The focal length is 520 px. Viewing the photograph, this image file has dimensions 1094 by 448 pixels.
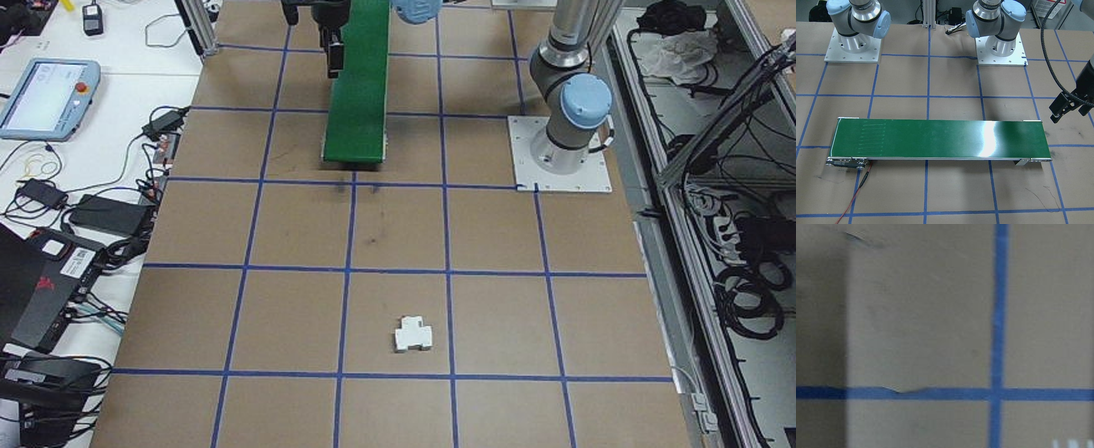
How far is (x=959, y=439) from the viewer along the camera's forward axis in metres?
0.40

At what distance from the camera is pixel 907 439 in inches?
15.96

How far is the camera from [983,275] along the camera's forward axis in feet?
1.26

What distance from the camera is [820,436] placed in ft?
1.35

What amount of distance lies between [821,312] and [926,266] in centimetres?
8.3

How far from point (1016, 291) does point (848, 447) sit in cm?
17.4

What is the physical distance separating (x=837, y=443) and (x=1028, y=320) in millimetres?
172

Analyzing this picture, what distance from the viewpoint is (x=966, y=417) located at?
0.40m

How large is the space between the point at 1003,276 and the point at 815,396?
0.545ft

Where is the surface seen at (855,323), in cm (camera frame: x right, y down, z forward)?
(-6.5, -0.9, 39.7)

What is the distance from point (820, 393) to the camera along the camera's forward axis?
40.6cm

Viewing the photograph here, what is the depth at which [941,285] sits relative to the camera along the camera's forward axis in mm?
388

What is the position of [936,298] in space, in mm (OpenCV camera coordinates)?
(-5, -27, 389)

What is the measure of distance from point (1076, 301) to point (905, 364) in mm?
136

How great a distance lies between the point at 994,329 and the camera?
1.273 feet

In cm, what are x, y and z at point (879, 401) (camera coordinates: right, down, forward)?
(-4.8, 4.9, 40.3)

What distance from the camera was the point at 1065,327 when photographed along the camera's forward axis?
38.3 centimetres

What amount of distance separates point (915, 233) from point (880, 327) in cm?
7.3
